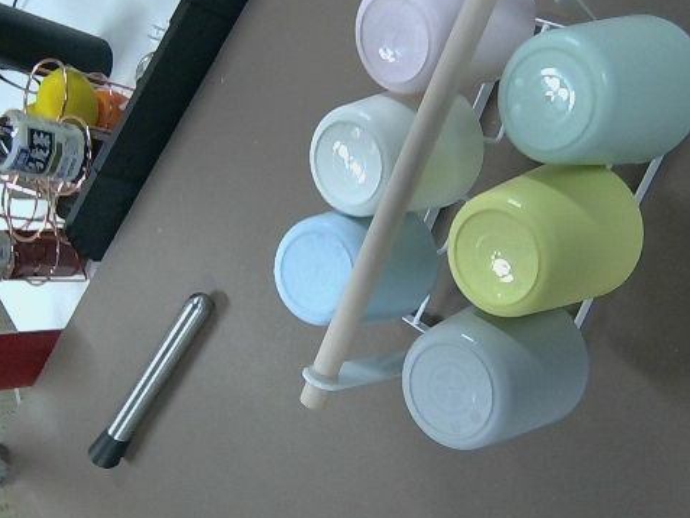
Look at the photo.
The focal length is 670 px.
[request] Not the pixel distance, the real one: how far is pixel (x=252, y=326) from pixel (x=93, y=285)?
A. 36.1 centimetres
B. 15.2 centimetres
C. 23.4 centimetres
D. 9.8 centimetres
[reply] C.
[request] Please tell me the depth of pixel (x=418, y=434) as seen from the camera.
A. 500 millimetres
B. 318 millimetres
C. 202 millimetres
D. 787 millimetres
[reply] A.
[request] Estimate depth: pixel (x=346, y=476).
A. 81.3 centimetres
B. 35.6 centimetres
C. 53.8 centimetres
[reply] C.
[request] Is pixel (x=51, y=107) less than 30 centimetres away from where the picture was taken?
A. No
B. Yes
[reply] A.
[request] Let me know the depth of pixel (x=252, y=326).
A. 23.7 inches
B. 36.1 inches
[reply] A.
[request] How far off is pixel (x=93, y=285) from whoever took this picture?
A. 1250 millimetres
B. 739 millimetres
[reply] B.
